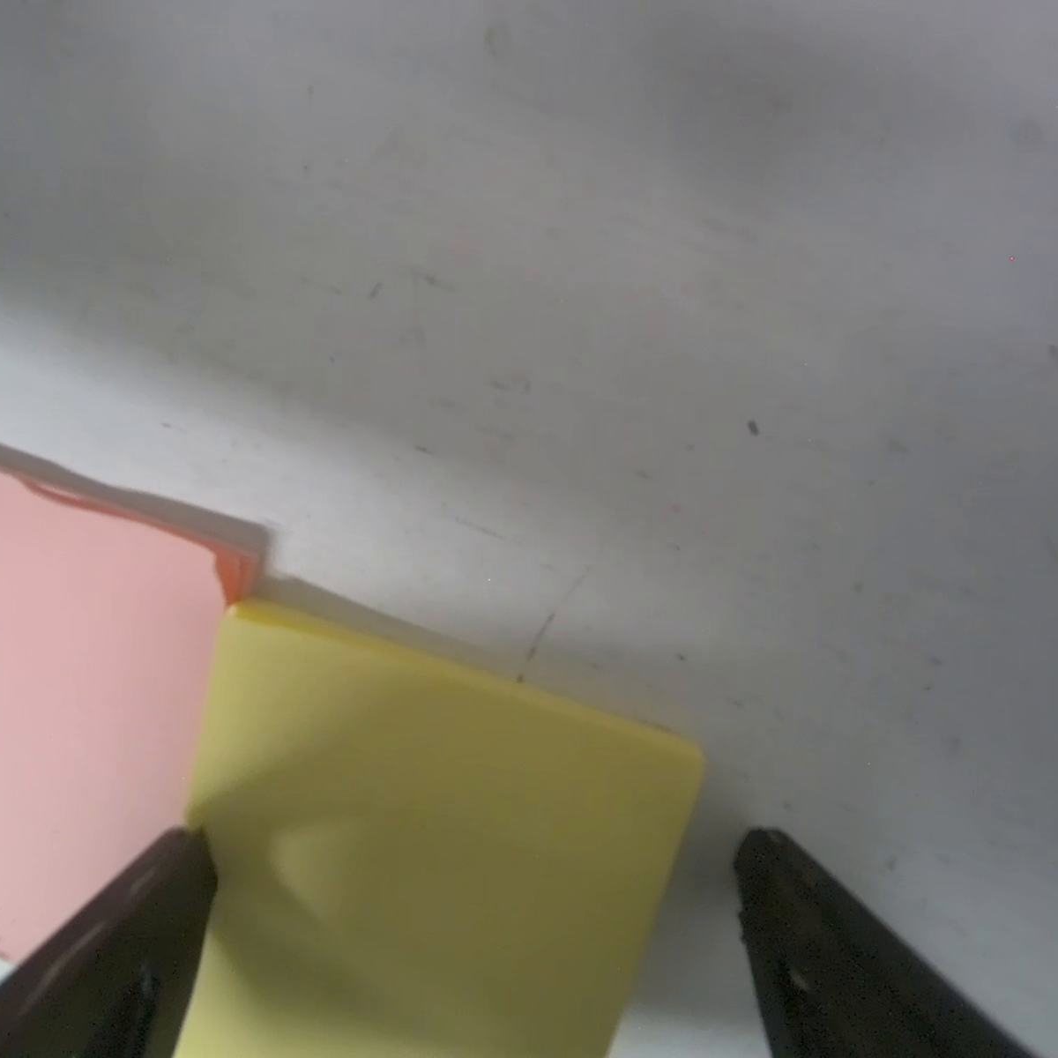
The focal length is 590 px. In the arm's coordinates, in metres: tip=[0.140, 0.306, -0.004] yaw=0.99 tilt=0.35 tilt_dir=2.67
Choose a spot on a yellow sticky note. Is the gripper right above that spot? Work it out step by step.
Yellow sticky note: pixel (446, 821)
Going straight down, the gripper lands at: (460, 864)
Offset right in the picture ≈ -0.002 m
Offset up in the picture ≈ 0.013 m
Picture right, in the arm's axes = (cos(yaw), sin(yaw)) = (cos(0.99), sin(0.99)) = (0.549, 0.836)
Picture up, in the arm's axes = (-sin(yaw), cos(yaw)) = (-0.836, 0.549)
Move = offset right * picture right + offset up * picture up = -0.002 * (0.549, 0.836) + 0.013 * (-0.836, 0.549) = (-0.012, 0.005) m
New position = tip + move = (0.140, 0.306) + (-0.012, 0.005) = (0.128, 0.311) m
Length of the move = sqrt((-0.012)^2 + 0.005^2) = 0.013 m
Lined up (within 0.02 m)? 0.013 < 0.02, so yes
